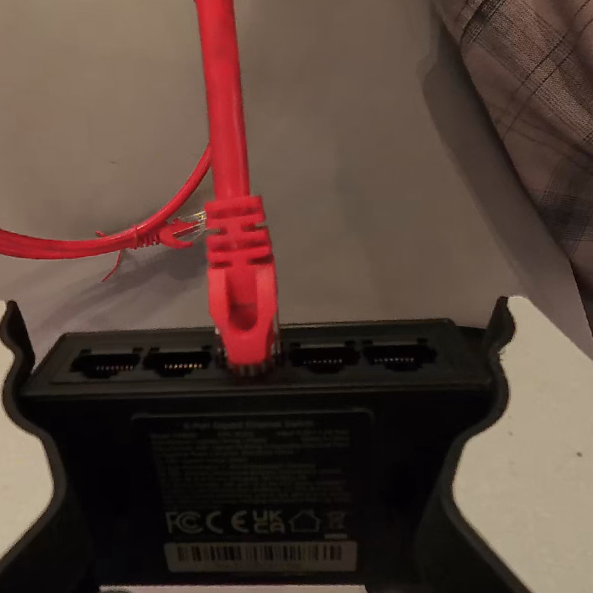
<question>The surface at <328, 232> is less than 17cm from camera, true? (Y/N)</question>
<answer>N</answer>
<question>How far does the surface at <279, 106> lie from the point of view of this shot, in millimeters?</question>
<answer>306mm</answer>
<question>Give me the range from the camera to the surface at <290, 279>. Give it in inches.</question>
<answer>12.0in</answer>
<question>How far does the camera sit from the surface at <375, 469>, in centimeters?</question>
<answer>9.4cm</answer>
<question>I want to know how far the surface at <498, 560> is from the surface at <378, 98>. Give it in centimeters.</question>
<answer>29.8cm</answer>
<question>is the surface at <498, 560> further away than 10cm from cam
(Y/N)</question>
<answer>N</answer>
